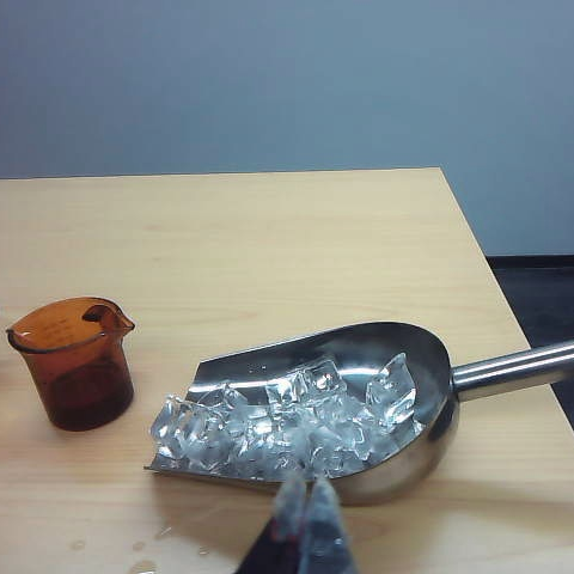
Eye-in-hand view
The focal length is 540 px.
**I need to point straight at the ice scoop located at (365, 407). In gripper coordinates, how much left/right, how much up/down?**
right by 1 cm, down by 13 cm

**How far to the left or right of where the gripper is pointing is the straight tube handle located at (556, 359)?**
right by 10 cm

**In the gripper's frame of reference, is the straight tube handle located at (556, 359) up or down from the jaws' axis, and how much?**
down by 9 cm

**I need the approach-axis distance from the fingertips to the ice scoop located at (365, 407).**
16 cm

